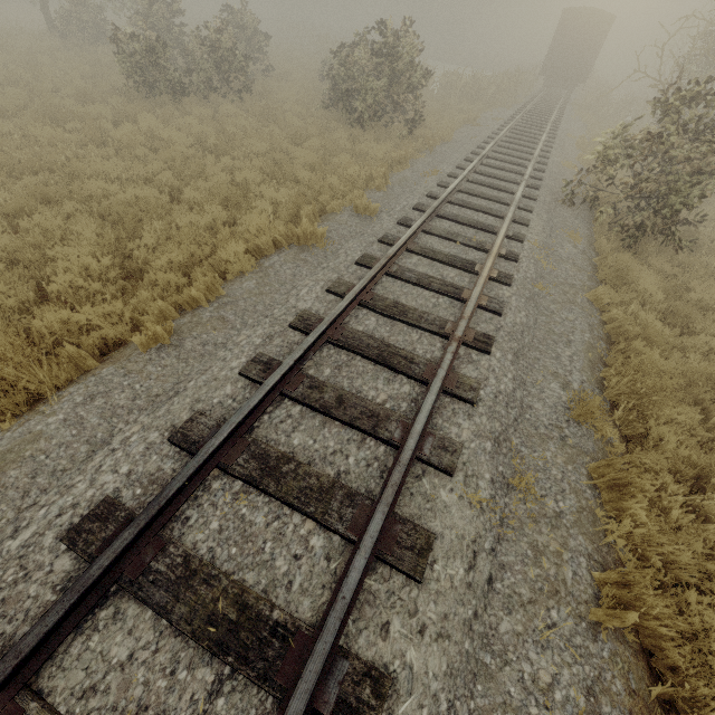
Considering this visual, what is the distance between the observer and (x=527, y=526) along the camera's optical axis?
3.33 m

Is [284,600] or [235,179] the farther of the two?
[235,179]

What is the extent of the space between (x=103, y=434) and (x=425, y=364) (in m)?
3.49

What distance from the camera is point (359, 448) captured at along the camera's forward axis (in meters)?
3.52

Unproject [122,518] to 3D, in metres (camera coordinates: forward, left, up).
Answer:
(2.76, 1.81, -1.24)

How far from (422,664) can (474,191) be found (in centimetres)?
972

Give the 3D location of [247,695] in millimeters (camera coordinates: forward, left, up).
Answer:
(2195, 676, -2075)

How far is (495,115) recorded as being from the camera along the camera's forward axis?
63.2 ft

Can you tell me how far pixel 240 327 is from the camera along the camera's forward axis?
477cm

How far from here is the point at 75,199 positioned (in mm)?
7113

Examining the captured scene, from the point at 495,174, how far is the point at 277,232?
756cm

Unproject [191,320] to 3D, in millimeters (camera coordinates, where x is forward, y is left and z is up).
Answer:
(4773, 2215, 500)

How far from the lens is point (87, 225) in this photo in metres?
6.36

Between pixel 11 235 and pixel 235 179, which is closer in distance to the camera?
pixel 11 235

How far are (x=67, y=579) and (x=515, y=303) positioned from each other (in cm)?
615

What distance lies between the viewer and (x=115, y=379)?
393 cm

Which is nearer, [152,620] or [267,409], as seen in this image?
[152,620]

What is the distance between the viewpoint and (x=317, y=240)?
649 cm

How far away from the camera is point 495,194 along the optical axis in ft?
31.1

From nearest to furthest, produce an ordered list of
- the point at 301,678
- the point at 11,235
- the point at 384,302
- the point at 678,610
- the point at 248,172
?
the point at 301,678
the point at 678,610
the point at 384,302
the point at 11,235
the point at 248,172

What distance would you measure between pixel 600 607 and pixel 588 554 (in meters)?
0.40

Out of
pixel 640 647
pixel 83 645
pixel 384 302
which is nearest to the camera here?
pixel 83 645
